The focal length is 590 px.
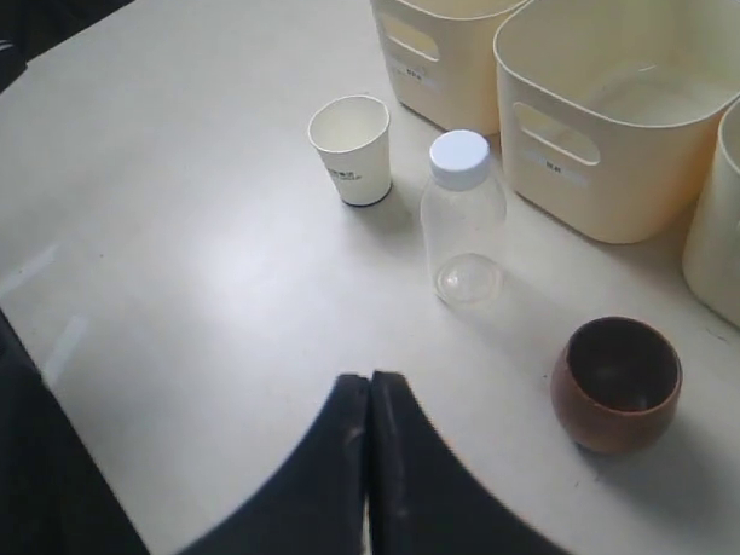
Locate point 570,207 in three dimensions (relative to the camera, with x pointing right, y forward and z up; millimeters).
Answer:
(166, 493, 58)

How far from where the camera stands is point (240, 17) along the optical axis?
2.676ft

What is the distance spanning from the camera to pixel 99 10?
1.04 metres

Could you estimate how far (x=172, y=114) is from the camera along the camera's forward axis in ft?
2.35

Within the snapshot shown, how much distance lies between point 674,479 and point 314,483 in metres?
0.39

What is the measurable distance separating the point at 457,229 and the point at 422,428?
1.075ft

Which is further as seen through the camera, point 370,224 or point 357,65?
point 357,65

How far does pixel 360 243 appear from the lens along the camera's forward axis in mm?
552

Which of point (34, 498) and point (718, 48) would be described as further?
point (718, 48)

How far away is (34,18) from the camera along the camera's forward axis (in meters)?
1.05

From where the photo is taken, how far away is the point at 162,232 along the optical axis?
1.989ft

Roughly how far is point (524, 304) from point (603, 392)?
0.10 meters

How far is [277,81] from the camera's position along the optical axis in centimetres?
71.7

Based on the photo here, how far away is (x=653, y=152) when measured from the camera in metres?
0.40

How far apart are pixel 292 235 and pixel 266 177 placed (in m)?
0.09

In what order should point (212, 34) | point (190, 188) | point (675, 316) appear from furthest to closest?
point (212, 34)
point (190, 188)
point (675, 316)

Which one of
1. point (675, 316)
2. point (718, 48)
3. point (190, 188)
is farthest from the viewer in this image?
point (190, 188)

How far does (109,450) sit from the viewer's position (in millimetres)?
481

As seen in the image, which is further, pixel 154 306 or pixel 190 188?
pixel 190 188

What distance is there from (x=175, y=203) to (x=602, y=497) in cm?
47.8

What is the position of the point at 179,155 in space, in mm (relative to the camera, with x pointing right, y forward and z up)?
(-214, 670, 138)

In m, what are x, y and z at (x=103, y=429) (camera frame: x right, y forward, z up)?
(-0.215, 0.492, -0.123)

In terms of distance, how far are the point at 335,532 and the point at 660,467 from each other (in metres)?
0.40
